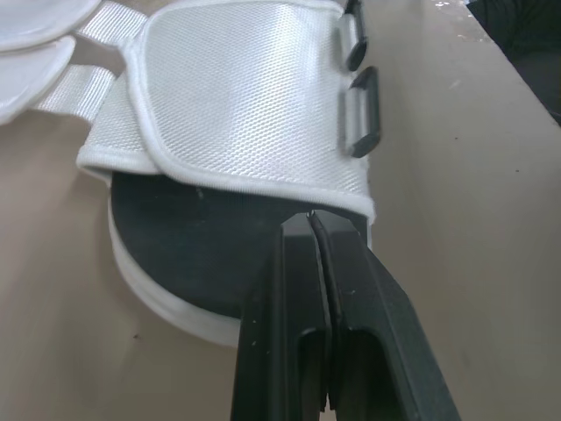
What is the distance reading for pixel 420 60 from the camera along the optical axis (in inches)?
9.66

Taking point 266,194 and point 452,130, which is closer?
point 266,194

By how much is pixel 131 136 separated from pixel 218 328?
71 millimetres

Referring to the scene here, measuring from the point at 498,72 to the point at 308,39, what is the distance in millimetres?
169

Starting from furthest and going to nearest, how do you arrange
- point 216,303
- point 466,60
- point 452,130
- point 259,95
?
1. point 466,60
2. point 452,130
3. point 259,95
4. point 216,303

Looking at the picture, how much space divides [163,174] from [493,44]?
0.911 feet

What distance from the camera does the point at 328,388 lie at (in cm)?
6.2

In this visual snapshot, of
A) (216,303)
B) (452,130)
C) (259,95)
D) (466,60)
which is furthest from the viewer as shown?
(466,60)

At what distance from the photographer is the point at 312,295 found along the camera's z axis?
6.1 centimetres

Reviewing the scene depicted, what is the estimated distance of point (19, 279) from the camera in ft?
0.422

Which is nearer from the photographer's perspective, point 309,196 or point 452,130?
point 309,196

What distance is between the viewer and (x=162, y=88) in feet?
0.417

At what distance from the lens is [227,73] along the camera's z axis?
0.427ft

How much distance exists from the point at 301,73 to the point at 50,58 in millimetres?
99

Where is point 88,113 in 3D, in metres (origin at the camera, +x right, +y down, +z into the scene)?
(-0.072, -0.036, 0.127)

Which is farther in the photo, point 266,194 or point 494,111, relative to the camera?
point 494,111

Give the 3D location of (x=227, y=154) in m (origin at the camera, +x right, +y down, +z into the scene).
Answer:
(-0.018, -0.018, 0.113)

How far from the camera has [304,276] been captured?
0.064 m

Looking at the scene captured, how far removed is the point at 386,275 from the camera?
0.214 ft

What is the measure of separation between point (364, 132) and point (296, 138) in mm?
24

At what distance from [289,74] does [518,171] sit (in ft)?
0.432

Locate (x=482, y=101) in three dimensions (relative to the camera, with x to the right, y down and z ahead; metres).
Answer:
(0.127, -0.069, 0.216)

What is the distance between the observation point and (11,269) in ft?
0.429
